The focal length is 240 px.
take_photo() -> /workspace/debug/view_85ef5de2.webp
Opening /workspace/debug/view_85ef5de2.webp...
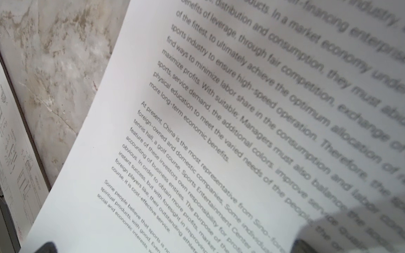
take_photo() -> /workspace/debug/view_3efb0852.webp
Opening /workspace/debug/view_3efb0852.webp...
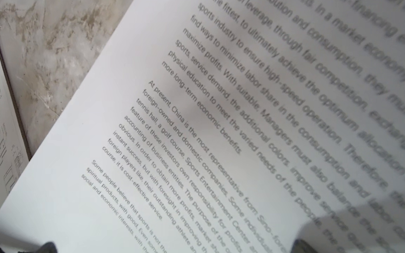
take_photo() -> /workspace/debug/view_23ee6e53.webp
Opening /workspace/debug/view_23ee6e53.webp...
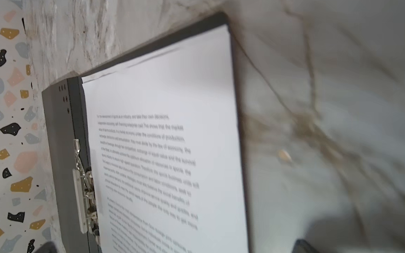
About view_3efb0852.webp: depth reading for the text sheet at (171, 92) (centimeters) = 13
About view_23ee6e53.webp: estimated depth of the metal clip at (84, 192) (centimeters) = 28
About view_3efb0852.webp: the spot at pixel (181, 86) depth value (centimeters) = 12
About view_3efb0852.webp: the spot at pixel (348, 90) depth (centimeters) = 9
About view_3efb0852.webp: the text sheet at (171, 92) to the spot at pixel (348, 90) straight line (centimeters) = 8
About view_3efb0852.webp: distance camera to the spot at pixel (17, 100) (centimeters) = 25
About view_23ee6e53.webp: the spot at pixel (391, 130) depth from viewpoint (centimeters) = 8
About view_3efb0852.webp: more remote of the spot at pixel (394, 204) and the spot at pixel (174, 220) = spot at pixel (174, 220)
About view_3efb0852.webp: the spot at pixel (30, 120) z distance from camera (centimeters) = 24
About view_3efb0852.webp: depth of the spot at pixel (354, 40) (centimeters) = 8
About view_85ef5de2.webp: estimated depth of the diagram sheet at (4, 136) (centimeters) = 32
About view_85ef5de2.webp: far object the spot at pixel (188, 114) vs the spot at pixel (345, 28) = spot at pixel (188, 114)
